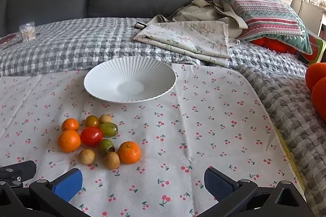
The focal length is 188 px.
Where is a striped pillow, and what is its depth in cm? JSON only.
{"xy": [266, 16], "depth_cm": 51.4}
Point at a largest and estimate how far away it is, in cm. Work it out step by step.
Location: (69, 140)
Edges: (64, 130), (73, 151)
Apparent size = sqrt((73 - 64)^2 + (151 - 130)^2) = 23 px
True size: about 3.9 cm
Distance from the camera = focal length * true size / apparent size = 188 * 3.9 / 23 = 31.9 cm
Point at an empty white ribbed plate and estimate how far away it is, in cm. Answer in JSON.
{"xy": [93, 76], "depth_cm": 44.6}
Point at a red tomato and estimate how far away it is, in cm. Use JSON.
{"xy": [91, 137], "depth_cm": 31.8}
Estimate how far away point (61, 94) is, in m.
0.451
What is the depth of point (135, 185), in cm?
27.3
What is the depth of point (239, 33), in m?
0.582
